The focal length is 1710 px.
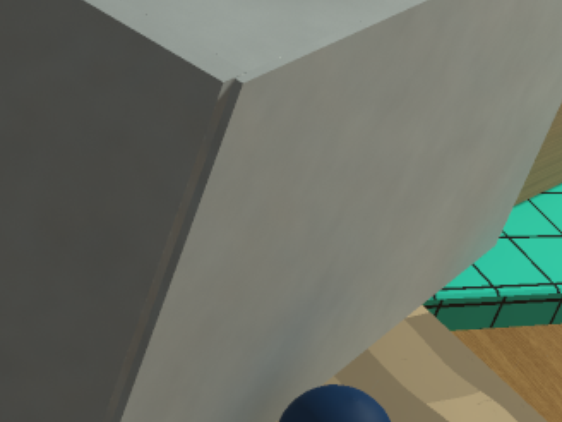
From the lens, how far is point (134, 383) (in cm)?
63.9

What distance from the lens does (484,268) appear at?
1.048m

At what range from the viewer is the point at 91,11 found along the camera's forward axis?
59.0cm

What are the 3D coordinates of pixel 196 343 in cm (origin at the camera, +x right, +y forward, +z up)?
(-3.3, 67.7, -5.2)

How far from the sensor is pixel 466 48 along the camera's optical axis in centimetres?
78.9

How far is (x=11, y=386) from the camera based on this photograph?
0.660 metres

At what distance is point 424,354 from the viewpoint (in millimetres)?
940

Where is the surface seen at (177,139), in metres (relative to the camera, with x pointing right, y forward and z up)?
(-0.036, 0.588, 0.024)

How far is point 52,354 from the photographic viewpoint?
2.115ft

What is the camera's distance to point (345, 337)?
0.872m

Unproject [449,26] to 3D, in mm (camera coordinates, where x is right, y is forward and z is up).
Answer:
(74, 748, 81)

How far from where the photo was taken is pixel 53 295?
63.6 cm
